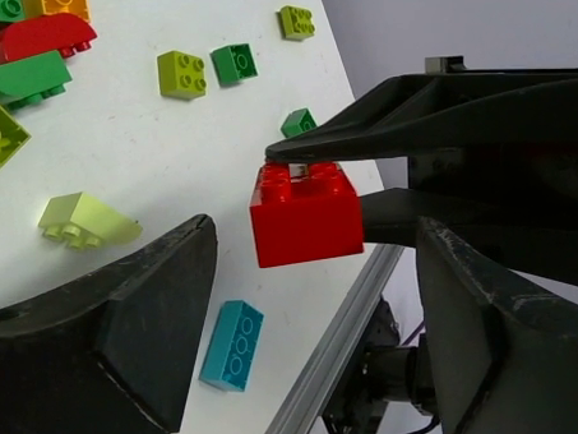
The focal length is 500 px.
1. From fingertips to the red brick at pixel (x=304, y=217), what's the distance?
0.5 centimetres
